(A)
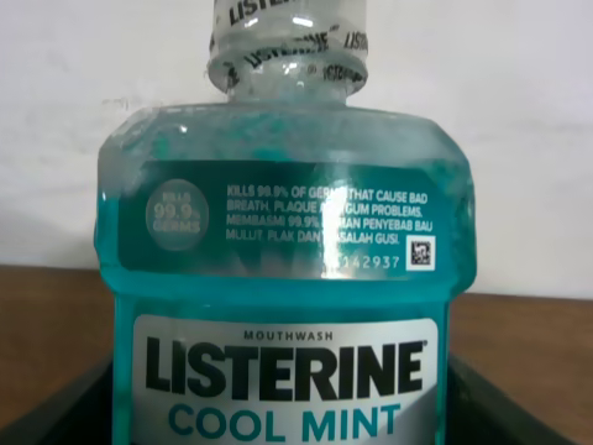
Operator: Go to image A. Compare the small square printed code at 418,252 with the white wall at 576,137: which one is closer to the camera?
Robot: small square printed code
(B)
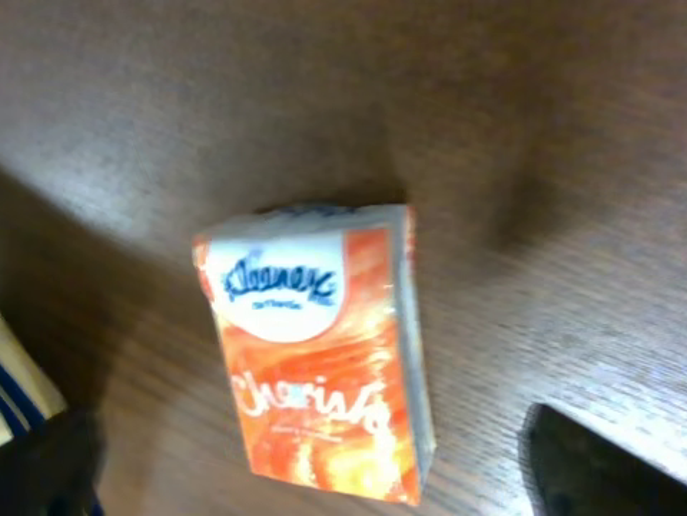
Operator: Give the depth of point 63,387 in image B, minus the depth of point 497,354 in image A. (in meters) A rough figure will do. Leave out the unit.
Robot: -0.06
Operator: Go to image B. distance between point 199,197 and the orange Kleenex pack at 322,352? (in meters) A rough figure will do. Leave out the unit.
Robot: 0.06
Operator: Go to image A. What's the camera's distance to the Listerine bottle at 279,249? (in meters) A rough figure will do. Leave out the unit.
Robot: 0.06
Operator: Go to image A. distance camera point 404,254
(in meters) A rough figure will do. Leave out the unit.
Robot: 0.07
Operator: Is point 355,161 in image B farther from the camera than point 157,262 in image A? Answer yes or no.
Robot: yes
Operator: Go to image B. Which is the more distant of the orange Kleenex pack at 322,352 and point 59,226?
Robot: point 59,226
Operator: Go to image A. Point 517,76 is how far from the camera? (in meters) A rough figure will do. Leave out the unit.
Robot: 0.19
